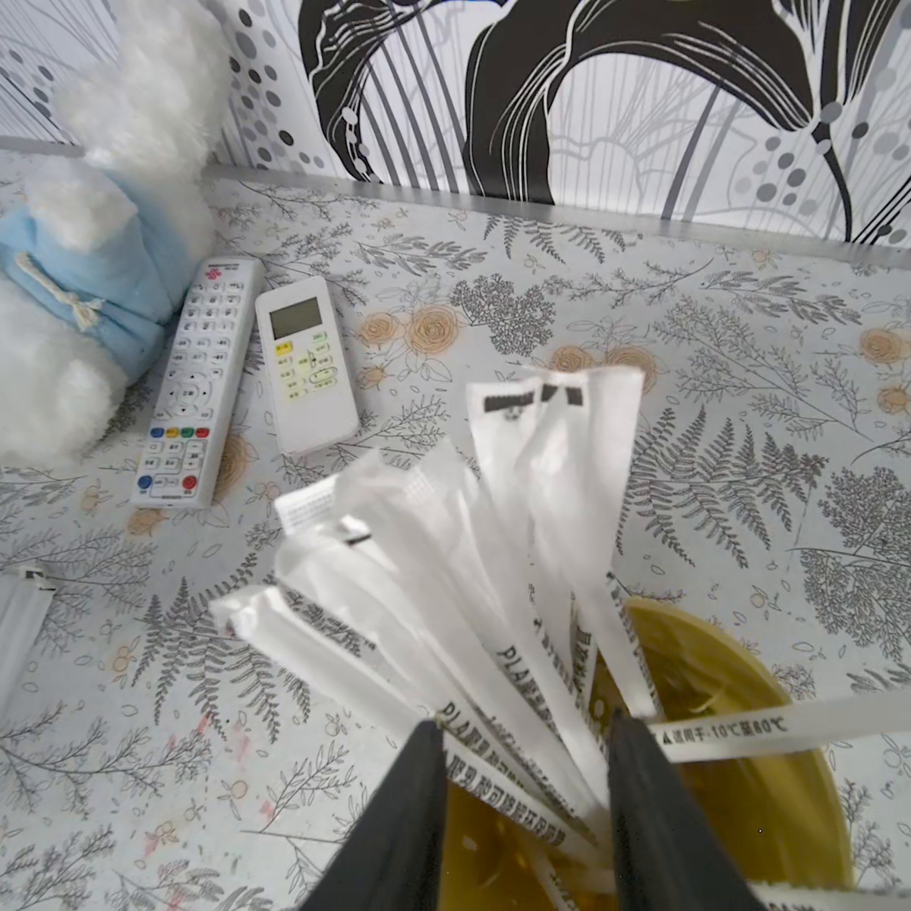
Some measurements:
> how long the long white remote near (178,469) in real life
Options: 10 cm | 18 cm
18 cm
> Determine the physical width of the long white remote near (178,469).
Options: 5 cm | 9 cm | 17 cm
5 cm
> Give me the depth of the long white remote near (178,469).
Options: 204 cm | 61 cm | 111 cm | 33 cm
33 cm
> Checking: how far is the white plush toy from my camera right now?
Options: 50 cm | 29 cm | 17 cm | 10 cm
29 cm
